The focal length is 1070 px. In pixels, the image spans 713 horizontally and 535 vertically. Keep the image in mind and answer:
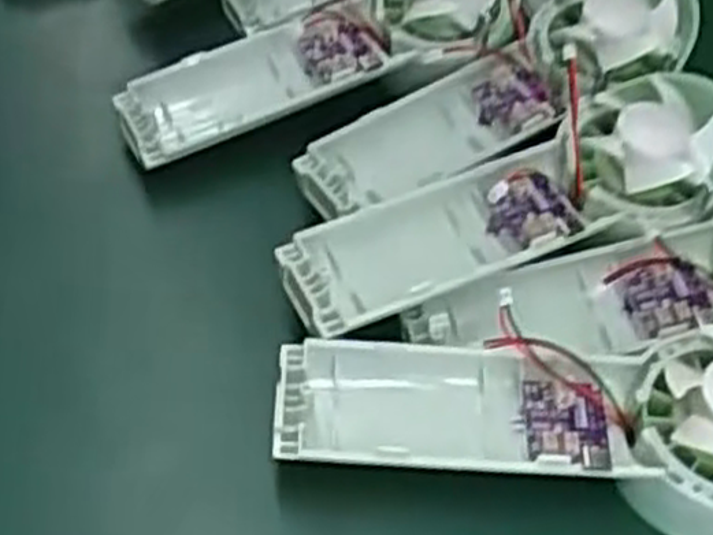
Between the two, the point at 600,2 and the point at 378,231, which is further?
the point at 600,2

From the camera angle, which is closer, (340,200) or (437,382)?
(437,382)

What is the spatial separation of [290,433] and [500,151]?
0.143 meters

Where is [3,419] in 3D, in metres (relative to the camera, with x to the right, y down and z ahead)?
(-0.347, 0.150, 1.041)

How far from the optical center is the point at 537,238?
381mm

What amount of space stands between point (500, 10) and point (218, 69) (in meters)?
0.119

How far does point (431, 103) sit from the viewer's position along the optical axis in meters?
0.429

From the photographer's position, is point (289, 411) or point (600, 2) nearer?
point (289, 411)

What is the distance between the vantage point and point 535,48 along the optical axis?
44.3 cm

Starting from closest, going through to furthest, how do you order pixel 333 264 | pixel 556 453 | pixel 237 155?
1. pixel 556 453
2. pixel 333 264
3. pixel 237 155

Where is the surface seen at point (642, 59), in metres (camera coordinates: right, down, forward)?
(0.112, -0.082, 0.422)

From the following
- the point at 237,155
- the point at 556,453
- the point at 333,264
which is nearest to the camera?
the point at 556,453

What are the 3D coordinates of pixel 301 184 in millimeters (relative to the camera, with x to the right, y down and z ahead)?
(-21, -32, 407)

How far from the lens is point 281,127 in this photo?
425 mm

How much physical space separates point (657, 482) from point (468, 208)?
0.115 metres

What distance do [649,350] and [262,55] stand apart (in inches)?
7.81

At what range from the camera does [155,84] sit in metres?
0.431

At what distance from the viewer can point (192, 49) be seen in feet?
1.402

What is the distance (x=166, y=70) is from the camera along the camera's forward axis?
428 millimetres

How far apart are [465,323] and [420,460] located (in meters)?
0.073

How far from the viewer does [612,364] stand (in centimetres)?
36.1

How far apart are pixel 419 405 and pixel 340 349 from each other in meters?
0.032

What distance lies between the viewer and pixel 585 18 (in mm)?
431
